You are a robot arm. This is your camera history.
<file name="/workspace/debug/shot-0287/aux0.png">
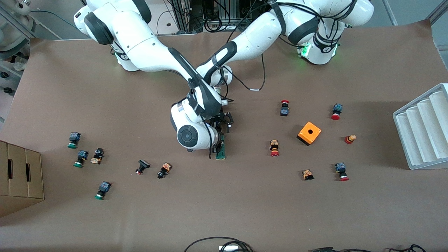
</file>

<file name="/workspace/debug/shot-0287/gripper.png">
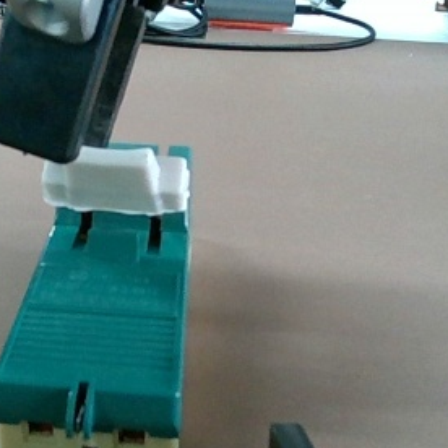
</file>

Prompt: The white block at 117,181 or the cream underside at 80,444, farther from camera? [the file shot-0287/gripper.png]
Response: The white block.

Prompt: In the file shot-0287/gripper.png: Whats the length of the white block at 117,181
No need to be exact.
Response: Approx. 4 cm.

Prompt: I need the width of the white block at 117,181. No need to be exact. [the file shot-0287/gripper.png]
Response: Approx. 2 cm.

